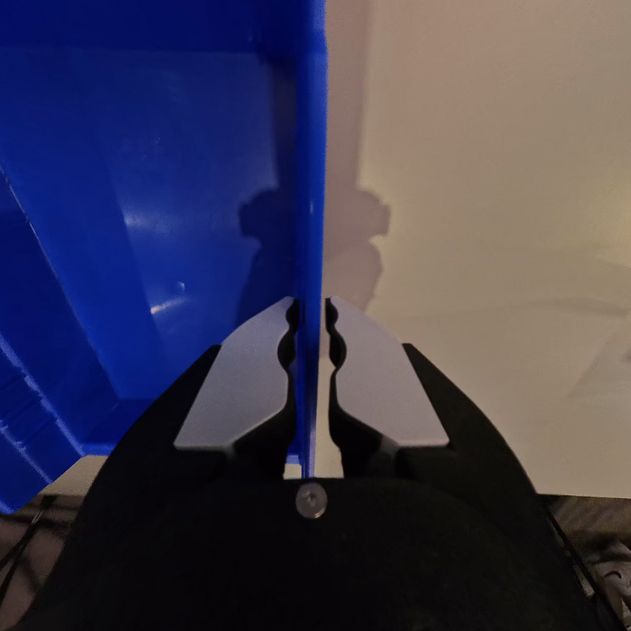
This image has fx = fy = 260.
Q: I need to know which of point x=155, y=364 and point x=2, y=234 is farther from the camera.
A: point x=155, y=364
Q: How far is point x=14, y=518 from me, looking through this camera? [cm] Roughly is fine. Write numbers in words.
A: thirty-seven centimetres
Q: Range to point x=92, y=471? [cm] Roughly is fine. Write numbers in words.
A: thirty-five centimetres
